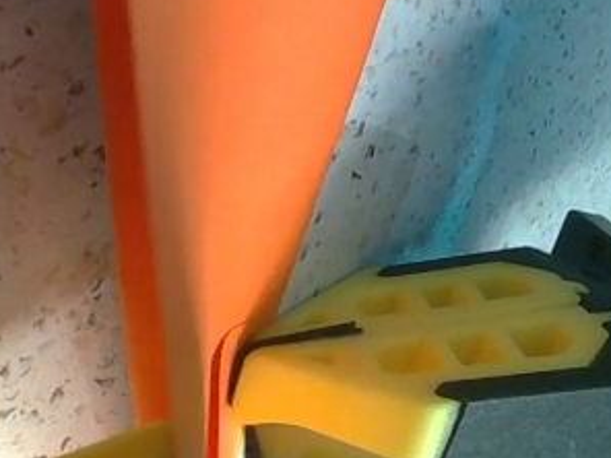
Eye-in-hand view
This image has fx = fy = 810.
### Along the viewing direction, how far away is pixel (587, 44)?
9.2 in

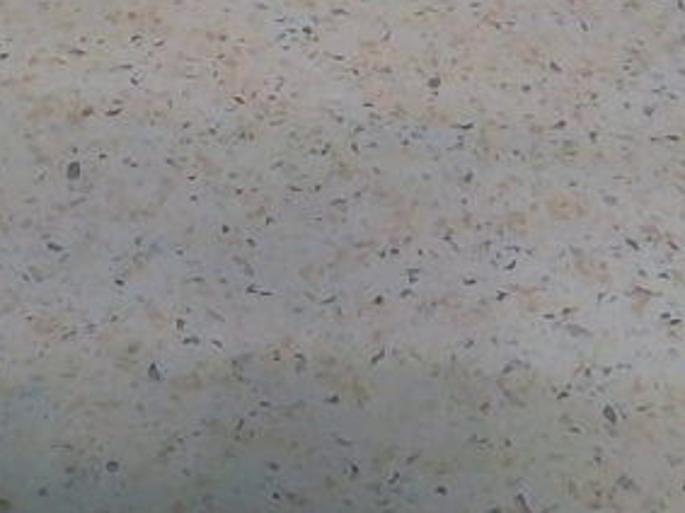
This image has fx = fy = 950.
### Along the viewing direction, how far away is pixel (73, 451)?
6.9 in

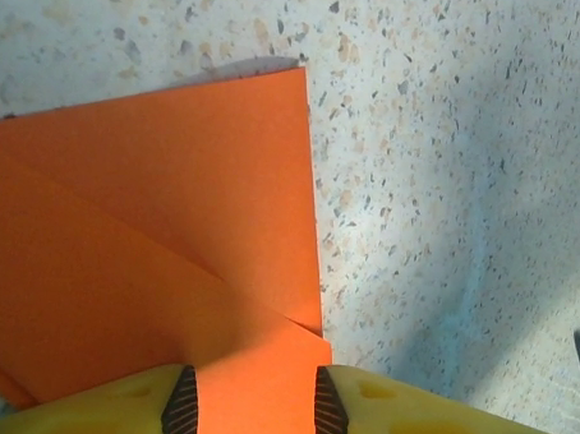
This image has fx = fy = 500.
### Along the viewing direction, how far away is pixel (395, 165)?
5.2 in

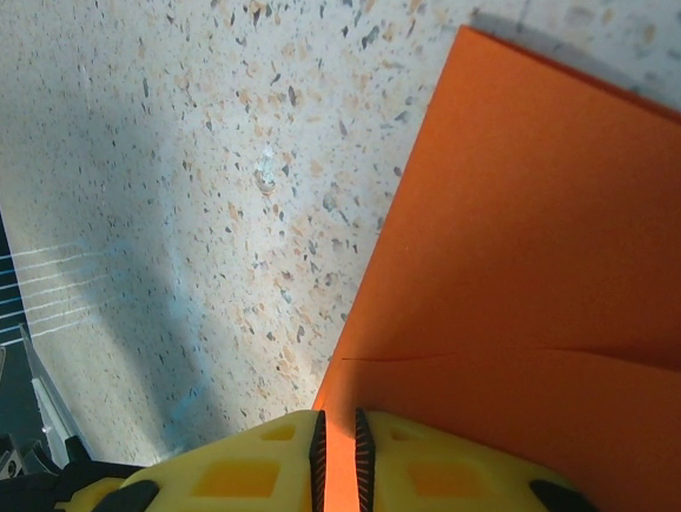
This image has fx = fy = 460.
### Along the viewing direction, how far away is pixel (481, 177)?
2.5 in

